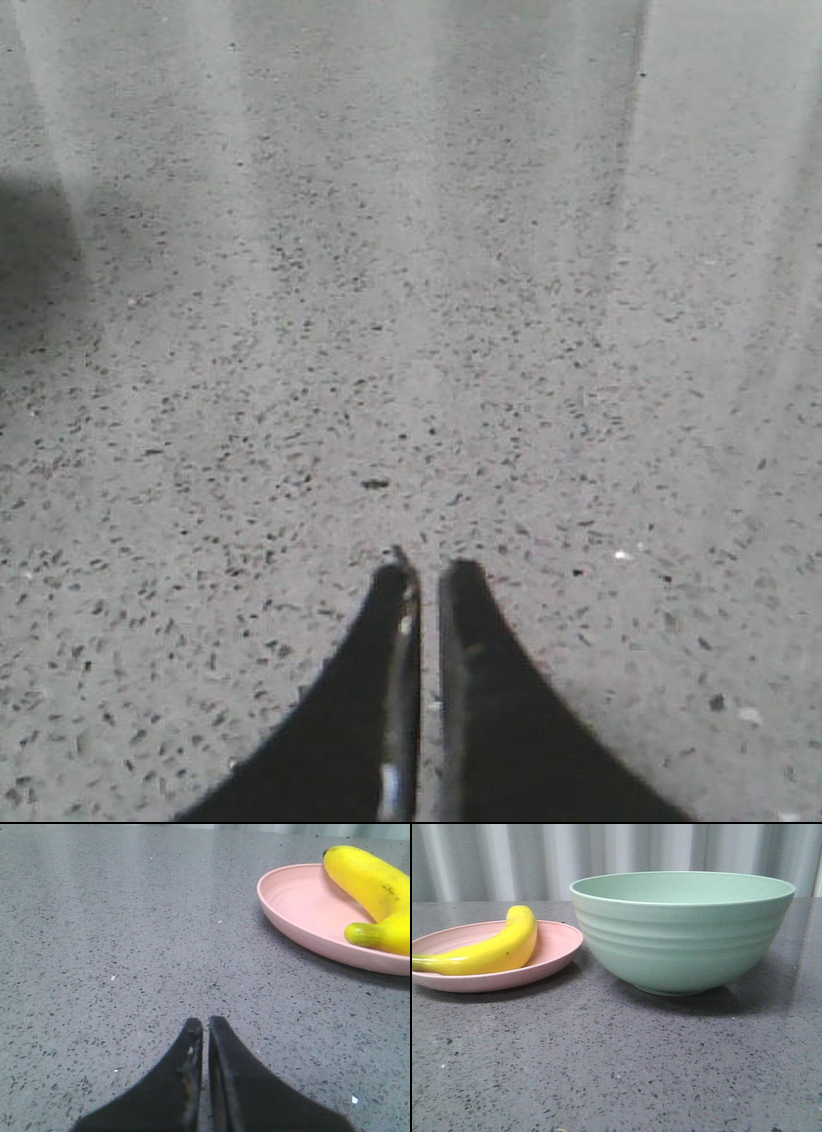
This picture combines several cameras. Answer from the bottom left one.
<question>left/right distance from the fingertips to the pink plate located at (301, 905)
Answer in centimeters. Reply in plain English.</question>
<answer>In the left-right direction, the pink plate located at (301, 905) is displaced from the claw by 10.3 cm to the right.</answer>
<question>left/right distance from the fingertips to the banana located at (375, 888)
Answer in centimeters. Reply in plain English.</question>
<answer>In the left-right direction, the banana located at (375, 888) is displaced from the claw by 15.4 cm to the right.</answer>
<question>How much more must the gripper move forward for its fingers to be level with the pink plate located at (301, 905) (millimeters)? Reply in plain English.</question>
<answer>Projected onto the approach axis, the distance from the fingertips to the pink plate located at (301, 905) comes to 230 mm.</answer>
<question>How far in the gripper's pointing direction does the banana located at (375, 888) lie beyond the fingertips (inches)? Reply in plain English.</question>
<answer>The forward offset of the banana located at (375, 888) from the gripper's fingertips along the approach axis is 7.5 in.</answer>
